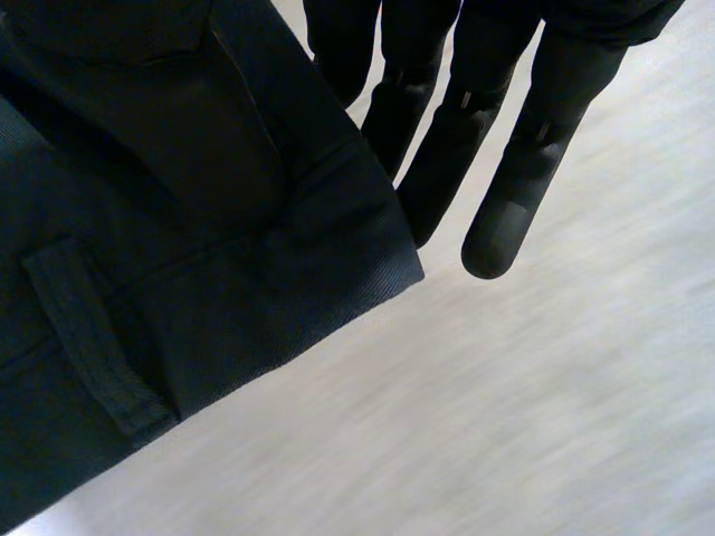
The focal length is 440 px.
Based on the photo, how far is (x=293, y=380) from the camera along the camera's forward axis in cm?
53.4

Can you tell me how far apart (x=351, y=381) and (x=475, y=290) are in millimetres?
184

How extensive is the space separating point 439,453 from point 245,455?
23.1cm

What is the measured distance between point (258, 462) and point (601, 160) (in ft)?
1.731

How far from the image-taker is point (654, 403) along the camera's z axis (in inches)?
19.99

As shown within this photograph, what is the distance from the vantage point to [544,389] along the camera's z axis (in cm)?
51.8

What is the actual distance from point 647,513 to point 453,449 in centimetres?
22.6

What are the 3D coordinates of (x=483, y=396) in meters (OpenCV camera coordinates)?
(0.154, 0.158, 0.521)

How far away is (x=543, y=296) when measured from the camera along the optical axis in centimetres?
51.2

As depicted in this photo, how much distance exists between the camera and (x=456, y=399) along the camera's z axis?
523 mm

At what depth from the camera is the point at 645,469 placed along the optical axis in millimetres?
506

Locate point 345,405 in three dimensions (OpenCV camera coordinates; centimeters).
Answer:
(-0.9, 17.0, 52.7)

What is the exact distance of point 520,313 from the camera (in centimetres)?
52.1

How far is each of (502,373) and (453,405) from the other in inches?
2.76

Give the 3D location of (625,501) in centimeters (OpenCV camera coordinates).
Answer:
(31.0, 27.1, 49.7)

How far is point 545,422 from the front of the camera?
513 millimetres

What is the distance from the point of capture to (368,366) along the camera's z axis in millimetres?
533

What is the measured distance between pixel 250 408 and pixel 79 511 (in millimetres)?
197
